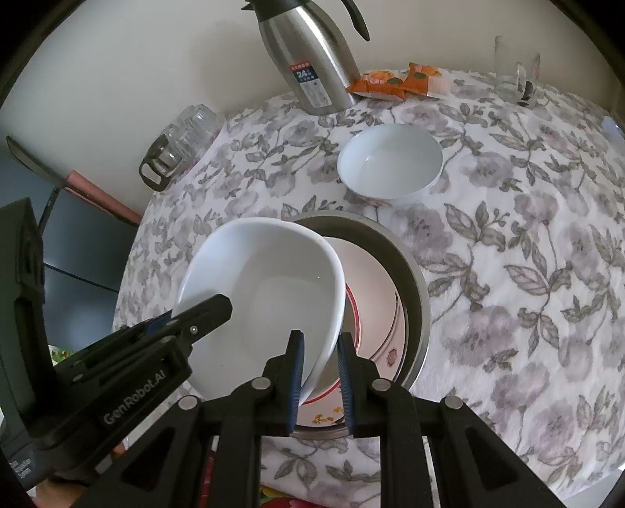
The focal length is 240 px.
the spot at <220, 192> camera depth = 40.8 centimetres
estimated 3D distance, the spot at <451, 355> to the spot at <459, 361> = 1.0 centimetres
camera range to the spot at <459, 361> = 18.5 centimetres
